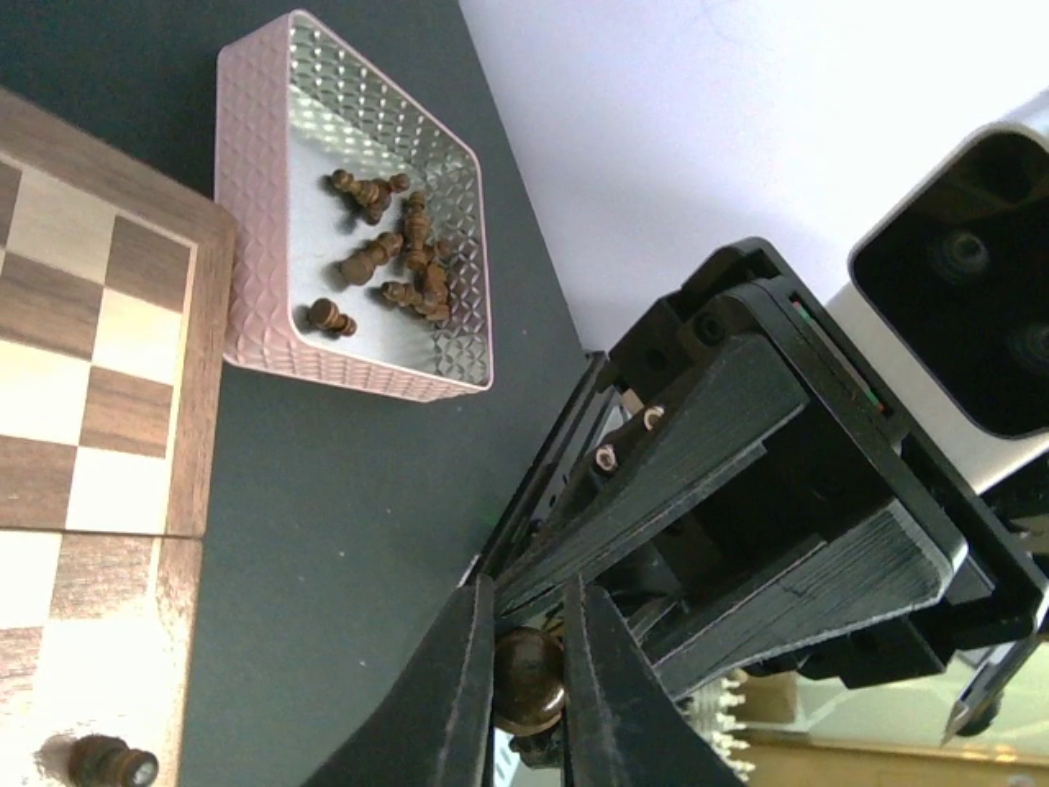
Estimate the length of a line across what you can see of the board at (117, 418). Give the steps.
Real span ≈ 20.9 cm
Edges: (117, 151), (117, 735)
Span in the image = 735 − 151 = 584 px
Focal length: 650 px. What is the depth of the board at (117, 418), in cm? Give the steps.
Distance from the camera = focal length × real span ÷ span in the image = 650 × 20.9 ÷ 584 = 23.3 cm
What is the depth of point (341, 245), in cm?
38.3
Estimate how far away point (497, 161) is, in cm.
59.4
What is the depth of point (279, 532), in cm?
31.2
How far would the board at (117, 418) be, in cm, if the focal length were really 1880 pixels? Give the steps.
Distance from the camera = focal length × real span ÷ span in the image = 1880 × 20.9 ÷ 584 = 67.3 cm
